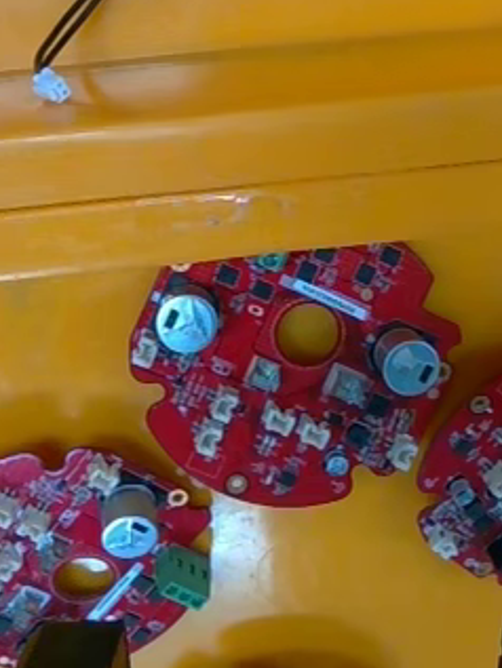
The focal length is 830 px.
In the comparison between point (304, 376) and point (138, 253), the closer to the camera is point (138, 253).
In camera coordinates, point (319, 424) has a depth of 0.245 m.
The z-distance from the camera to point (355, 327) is 0.242 m.
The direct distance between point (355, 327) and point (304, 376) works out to 0.020 m.
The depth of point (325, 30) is 0.212 m.
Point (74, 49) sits 0.214 m from the camera.
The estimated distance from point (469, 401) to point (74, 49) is 0.147 m.
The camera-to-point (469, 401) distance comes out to 0.242 m.
